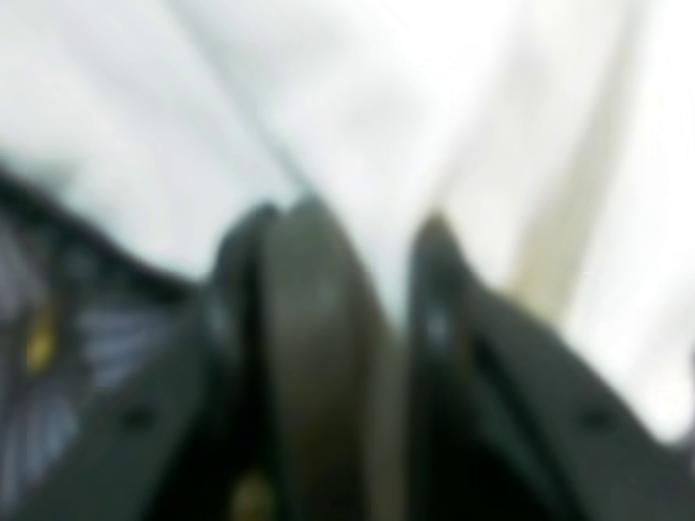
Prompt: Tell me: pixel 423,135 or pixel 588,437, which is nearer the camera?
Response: pixel 588,437

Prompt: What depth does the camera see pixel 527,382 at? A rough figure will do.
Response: 0.09 meters

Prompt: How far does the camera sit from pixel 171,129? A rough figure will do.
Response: 0.13 meters

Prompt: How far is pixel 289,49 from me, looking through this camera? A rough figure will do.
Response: 0.13 meters

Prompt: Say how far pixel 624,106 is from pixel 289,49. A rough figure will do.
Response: 0.04 meters

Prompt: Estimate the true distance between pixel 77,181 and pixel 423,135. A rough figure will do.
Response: 0.05 meters

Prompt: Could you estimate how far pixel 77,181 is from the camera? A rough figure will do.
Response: 0.13 meters

